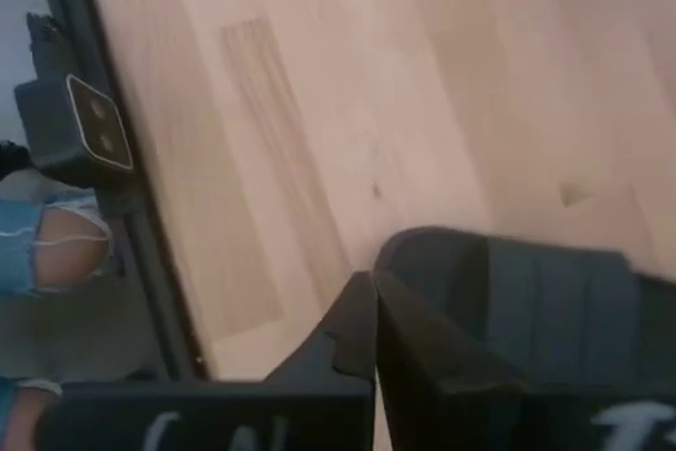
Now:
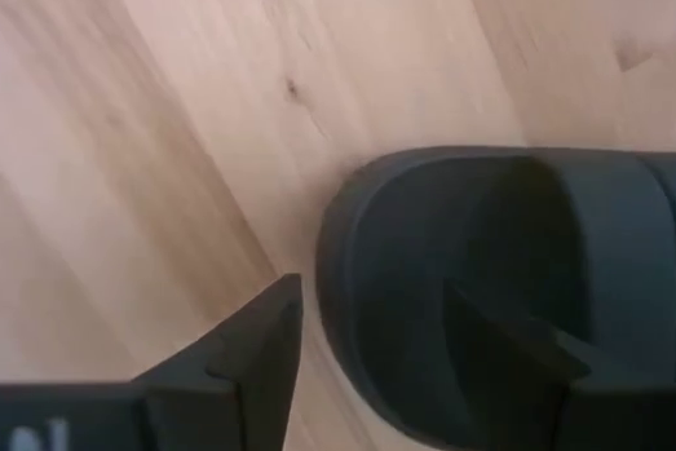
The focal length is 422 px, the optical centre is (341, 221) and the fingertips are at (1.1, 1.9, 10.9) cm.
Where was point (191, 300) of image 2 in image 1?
[313, 286]
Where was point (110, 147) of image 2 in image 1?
[291, 200]
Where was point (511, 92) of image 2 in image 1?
[489, 204]
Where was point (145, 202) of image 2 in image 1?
[303, 235]
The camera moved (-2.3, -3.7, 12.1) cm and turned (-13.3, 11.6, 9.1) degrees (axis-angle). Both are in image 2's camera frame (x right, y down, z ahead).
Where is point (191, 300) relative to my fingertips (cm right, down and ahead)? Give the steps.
In image 1: (313, 286)
Lens distortion: small
With the camera's turn undone = (313, 286) rotated by (13.3, -11.6, -9.1) degrees = (229, 199)
Parallax in y = 199 - 300 = -101 px
Pixels from centre = 199 - 221 = -22 px
Depth = (focal length · move down - pixels from centre · move ahead) / parallax = (422 · (-3.7) - (-22) · 12.1) / (-101) = (-1561.4 - (-266.2)) / (-101) = -1295.2 / (-101) = 12.8 cm
Right of the camera = (x - centre x) · depth / focal length = (191 - 341) · 12.8 / 422 = -4.5 cm
Down from the camera = (y - centre y) · depth / focal length = (300 - 221) · 12.8 / 422 = 2.4 cm
Offset = (right, down, depth) - fingertips = (-4.5, 2.4, 12.8) - (1.1, 1.9, 10.9) = (-5.6, 0.5, 1.9) cm
Between the fingers? no
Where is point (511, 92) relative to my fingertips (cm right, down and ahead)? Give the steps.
In image 1: (489, 204)
Lens distortion: small
With the camera's turn undone = (489, 204) rotated by (13.3, -11.6, -9.1) degrees = (390, 90)
Parallax in x = 390 - 511 = -121 px
Pixels from centre = 390 - 341 = 49 px
Depth = (focal length · move right - pixels from centre · move ahead) / parallax = (422 · (-2.3) - 49 · 12.1) / (-121) = (-970.6 - 592.9) / (-121) = -1563.5 / (-121) = 12.9 cm
Right of the camera = (x - centre x) · depth / focal length = (511 - 341) · 12.9 / 422 = 5.2 cm
Down from the camera = (y - centre y) · depth / focal length = (92 - 221) · 12.9 / 422 = -3.9 cm
Offset = (right, down, depth) - fingertips = (5.2, -3.9, 12.9) - (1.1, 1.9, 10.9) = (4.1, -5.8, 2.0) cm
Between the fingers? no
